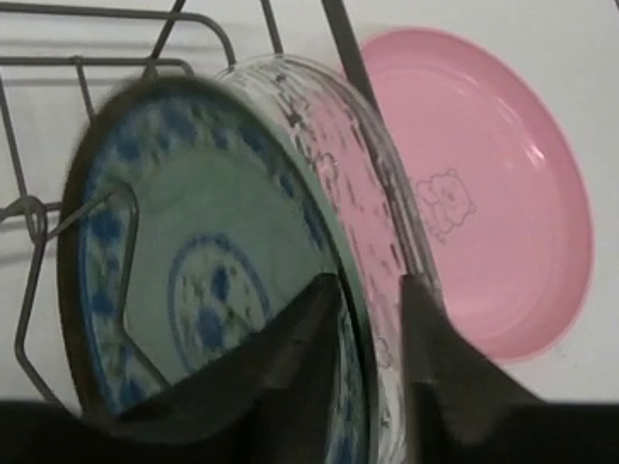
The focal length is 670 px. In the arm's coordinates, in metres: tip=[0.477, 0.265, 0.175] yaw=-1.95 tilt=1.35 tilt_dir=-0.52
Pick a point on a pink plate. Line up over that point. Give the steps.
Pink plate: pixel (490, 162)
Where the gripper would land: (176, 390)
Error right in the picture ≈ 0.177 m
Error up in the picture ≈ 0.158 m
Picture right, in the arm's axes = (cos(yaw), sin(yaw)) = (cos(-1.95), sin(-1.95)) = (-0.370, -0.929)
Picture up, in the arm's axes = (-sin(yaw), cos(yaw)) = (0.929, -0.370)
Move = error right × picture right + error up × picture up = 0.177 × (-0.370, -0.929) + 0.158 × (0.929, -0.370) = (0.081, -0.223) m
New position = tip + move = (0.477, 0.265) + (0.081, -0.223) = (0.558, 0.042) m
Distance to move = √(0.081² + (-0.223)²) = 0.237 m
Lined up to begin with (within 0.02 m)? 0.237 ≥ 0.02, so no
